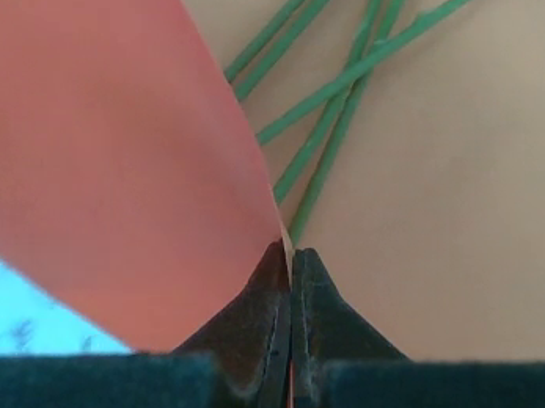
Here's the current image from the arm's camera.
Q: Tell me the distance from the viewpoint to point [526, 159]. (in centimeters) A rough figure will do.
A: I'd say 23 centimeters.
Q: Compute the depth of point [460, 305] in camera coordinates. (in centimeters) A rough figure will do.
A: The depth is 23 centimeters.
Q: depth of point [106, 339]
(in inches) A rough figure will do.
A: 9 inches.
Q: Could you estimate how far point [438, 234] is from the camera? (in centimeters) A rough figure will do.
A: 23 centimeters, roughly.
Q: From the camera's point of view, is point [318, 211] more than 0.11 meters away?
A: yes
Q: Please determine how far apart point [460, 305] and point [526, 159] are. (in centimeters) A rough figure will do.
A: 6 centimeters
